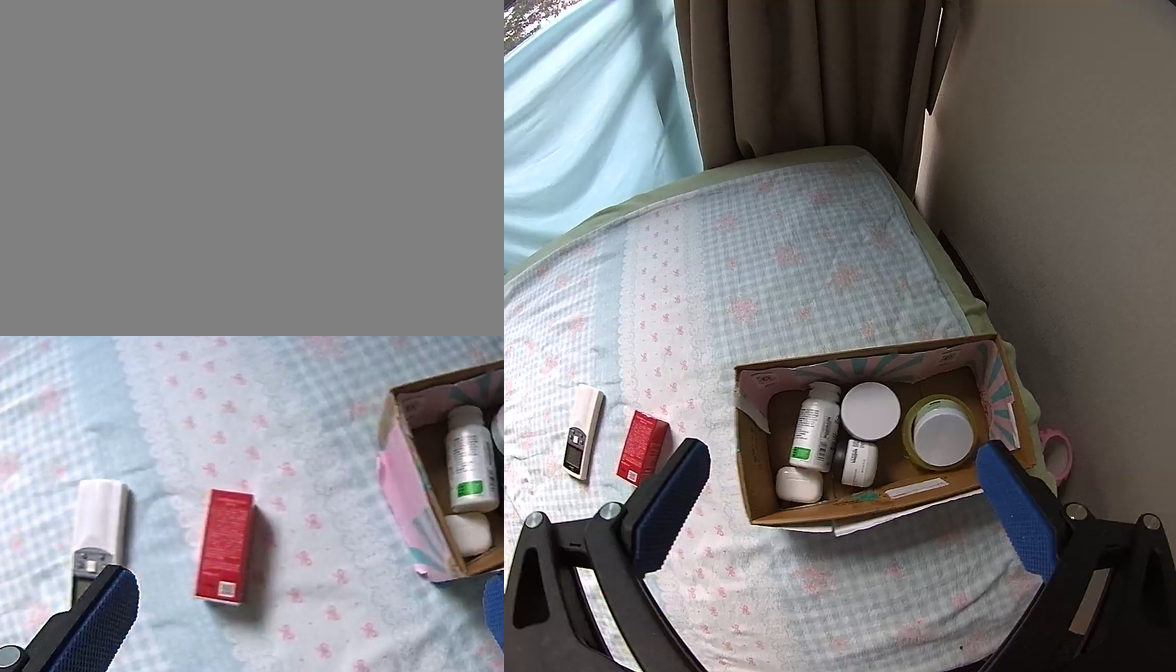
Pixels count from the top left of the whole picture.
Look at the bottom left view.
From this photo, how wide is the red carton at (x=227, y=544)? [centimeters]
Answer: 4.6 cm
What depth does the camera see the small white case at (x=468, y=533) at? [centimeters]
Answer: 38.1 cm
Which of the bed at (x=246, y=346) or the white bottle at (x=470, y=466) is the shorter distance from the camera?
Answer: the white bottle
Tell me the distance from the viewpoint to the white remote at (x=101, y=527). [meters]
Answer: 0.382 m
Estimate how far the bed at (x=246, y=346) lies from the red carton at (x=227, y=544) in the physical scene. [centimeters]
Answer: 24.5 cm
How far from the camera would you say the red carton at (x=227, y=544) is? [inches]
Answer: 14.4 in
